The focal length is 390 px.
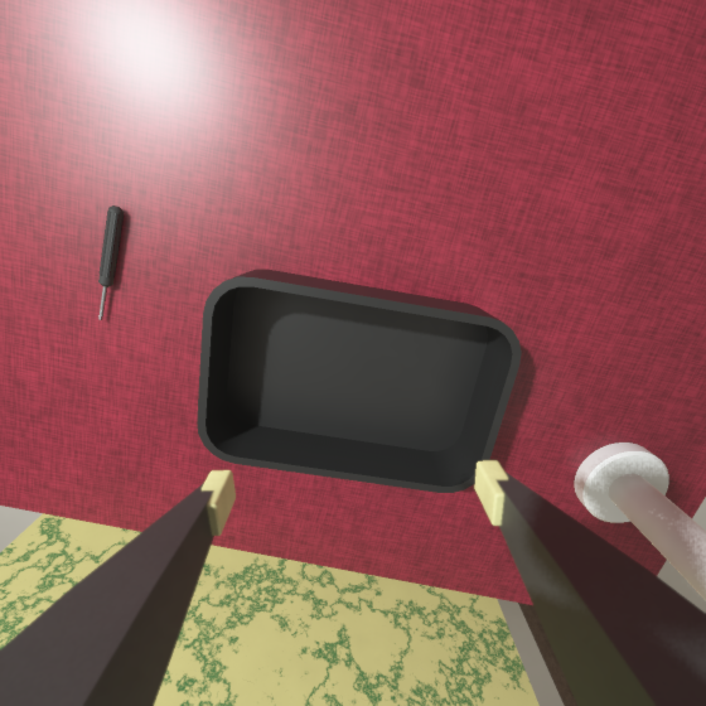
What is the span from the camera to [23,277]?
1.179ft

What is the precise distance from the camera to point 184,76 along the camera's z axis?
0.312 metres

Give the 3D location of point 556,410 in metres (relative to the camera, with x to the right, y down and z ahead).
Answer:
(0.212, 0.060, 0.403)

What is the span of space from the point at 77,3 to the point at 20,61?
65mm

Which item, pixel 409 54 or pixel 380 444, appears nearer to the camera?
pixel 409 54

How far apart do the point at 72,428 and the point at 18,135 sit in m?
0.274

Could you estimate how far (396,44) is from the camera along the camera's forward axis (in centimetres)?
30.6

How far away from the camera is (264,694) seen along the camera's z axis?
54.9cm

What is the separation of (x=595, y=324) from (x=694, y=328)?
0.318 ft

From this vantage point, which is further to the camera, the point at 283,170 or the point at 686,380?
the point at 686,380

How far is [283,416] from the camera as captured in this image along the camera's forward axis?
40.0 cm

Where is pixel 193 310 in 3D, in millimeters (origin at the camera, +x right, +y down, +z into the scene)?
(-152, -40, 369)

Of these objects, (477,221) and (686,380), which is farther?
(686,380)

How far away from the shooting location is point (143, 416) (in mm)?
403

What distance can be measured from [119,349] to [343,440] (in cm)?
24.1

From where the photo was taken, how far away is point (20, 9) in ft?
0.978

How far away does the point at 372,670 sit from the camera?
0.614 meters

